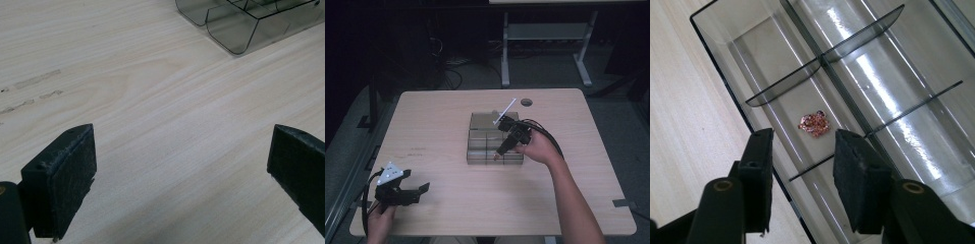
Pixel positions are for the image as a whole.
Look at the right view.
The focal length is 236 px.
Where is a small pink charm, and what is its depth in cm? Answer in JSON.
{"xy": [814, 123], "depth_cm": 17.3}
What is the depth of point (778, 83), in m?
0.159
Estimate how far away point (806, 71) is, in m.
0.164
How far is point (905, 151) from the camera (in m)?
0.162
